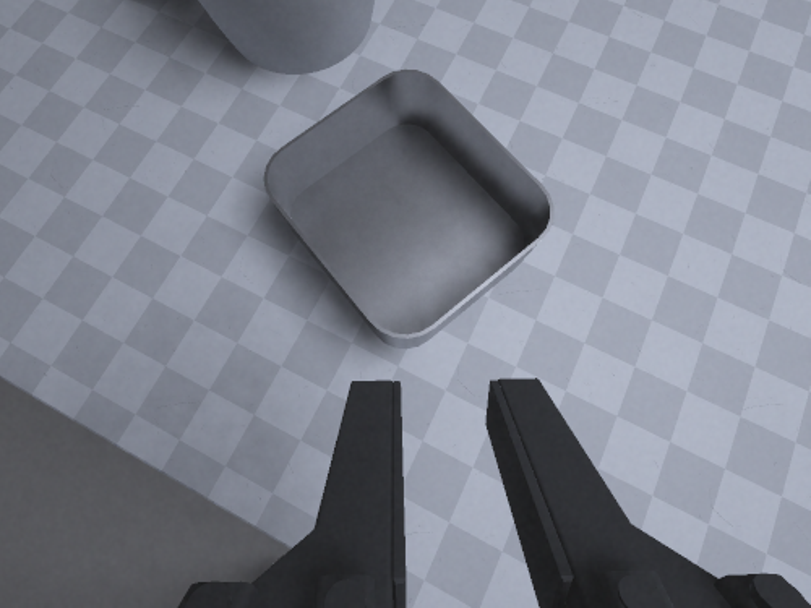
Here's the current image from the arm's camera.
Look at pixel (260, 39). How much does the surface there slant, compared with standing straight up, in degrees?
10
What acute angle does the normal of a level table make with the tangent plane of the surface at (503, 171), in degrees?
0
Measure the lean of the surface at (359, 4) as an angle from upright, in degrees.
10
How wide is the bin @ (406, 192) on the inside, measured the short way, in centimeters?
12.7
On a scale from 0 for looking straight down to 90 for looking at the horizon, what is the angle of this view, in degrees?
13
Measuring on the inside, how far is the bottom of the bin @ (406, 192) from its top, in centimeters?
5.1
